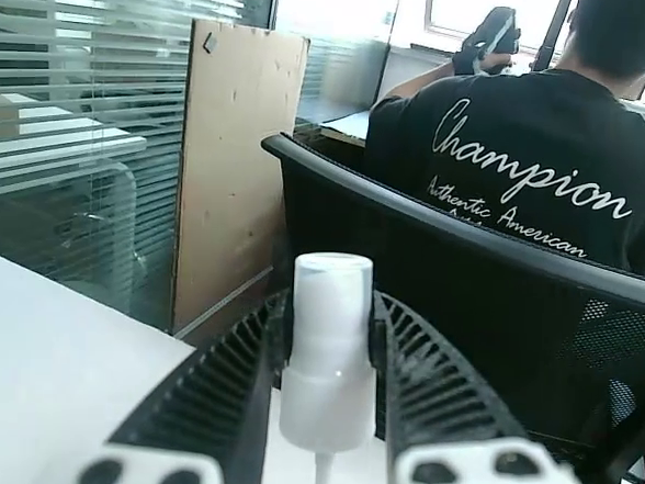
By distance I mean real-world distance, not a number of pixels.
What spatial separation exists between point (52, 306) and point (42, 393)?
0.145 metres

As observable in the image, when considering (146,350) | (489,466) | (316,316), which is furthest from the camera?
(146,350)

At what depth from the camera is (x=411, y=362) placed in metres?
0.106

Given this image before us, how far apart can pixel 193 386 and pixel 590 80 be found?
2.177 feet

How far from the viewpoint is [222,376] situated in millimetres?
102

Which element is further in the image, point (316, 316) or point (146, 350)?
point (146, 350)

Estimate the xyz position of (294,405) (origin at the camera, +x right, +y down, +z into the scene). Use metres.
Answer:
(-0.008, 0.046, 0.140)

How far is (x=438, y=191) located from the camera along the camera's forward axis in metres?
0.674

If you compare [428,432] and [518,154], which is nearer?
[428,432]

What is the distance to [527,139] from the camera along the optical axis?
60.8cm

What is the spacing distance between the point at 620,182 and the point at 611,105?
0.323 feet

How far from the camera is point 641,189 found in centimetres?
56.8

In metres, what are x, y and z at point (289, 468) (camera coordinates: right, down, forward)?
(-0.032, 0.214, 0.471)

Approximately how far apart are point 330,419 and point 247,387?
47 mm

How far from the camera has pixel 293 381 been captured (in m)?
0.139

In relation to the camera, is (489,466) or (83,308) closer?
(489,466)

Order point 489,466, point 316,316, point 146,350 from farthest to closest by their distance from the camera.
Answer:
point 146,350, point 316,316, point 489,466

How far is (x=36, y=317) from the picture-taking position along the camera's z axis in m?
0.569

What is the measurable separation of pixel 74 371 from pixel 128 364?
5.2 centimetres

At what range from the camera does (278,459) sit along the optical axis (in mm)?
477

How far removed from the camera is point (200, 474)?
0.243ft

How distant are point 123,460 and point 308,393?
0.068 m

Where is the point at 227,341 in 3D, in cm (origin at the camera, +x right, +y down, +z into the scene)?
(-2.2, 2.3, 11.4)
